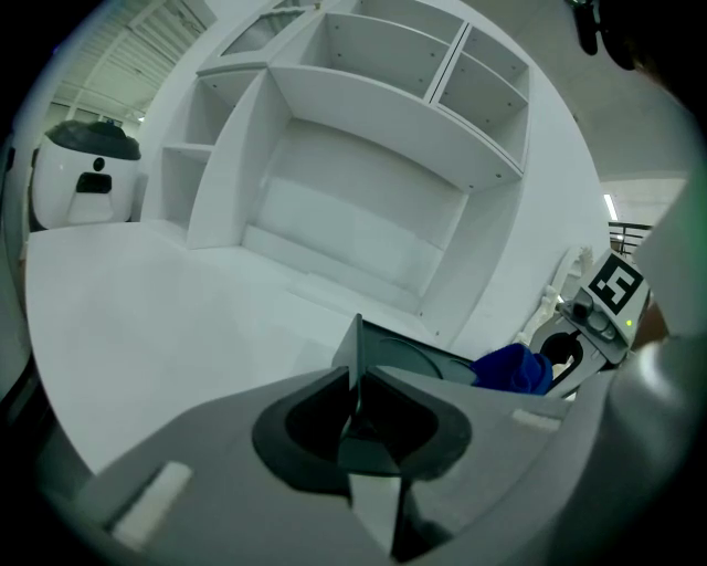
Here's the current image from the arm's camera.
Operator: what depth is the spot at (404, 219) at
Use cm.
Robot: about 53.5 centimetres
Operator: Estimate the distance from the camera to the spot at (295, 156). Use cm.
Robot: about 47.5 centimetres
Operator: Please report the distance between the lens and the spot at (357, 167). Use cm.
Robot: about 49.1 centimetres
Operator: how far away is the spot at (329, 201) from the camera in this shot
Use cm.
Robot: about 51.9 centimetres
Operator: How far is it from the spot at (329, 201) over to the spot at (295, 156)? Use cm.
Robot: about 21.1 centimetres
Operator: Does the spot at (315, 354) lie beyond 9 centimetres of the camera? Return a boolean.
Robot: true
Operator: How far is the spot at (473, 226) from the spot at (306, 144)? Use cm.
Robot: about 61.3 centimetres
